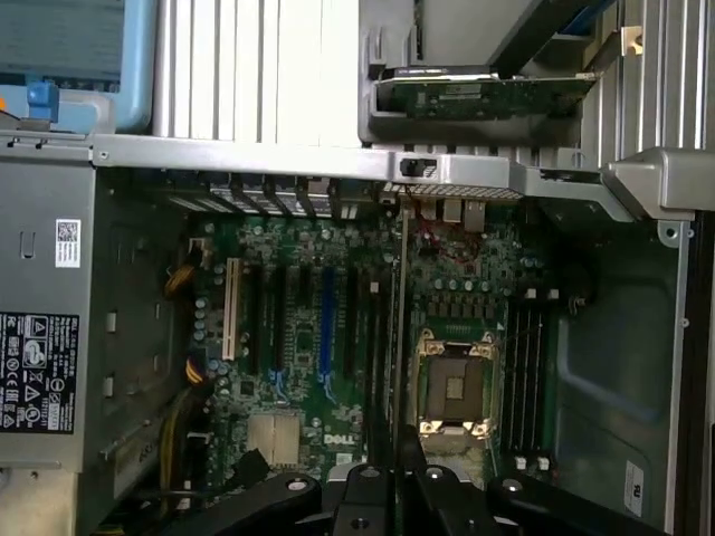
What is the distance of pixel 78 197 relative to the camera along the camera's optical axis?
0.762 feet

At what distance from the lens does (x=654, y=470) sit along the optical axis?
26.5cm

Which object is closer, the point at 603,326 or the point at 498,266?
the point at 603,326

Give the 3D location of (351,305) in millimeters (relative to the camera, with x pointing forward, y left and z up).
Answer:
(385, 5, -28)

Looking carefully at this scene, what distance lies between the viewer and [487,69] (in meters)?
0.325

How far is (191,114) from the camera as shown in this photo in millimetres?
396

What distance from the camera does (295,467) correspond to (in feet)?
1.251

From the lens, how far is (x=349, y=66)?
1.325 feet

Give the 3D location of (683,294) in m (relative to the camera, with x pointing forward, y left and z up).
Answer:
(0.243, -0.183, -0.012)

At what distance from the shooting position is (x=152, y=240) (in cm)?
30.9

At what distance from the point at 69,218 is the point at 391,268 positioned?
0.243 m

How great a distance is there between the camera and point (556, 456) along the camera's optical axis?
38.5 centimetres

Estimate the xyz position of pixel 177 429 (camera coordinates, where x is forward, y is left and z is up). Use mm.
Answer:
(298, 123, -107)

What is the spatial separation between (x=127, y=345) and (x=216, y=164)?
0.135m

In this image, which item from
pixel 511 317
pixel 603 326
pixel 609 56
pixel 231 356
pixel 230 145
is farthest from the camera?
pixel 511 317

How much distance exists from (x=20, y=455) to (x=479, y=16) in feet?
1.562

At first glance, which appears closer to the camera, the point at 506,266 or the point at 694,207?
the point at 694,207

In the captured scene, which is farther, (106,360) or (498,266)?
(498,266)

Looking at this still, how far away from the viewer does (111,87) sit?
0.362m

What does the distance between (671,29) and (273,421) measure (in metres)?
0.523

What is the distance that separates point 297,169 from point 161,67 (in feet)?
0.836

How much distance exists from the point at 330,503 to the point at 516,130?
1.288 feet

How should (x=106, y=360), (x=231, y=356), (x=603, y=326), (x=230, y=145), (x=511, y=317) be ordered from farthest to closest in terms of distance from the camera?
(x=511, y=317), (x=231, y=356), (x=603, y=326), (x=106, y=360), (x=230, y=145)
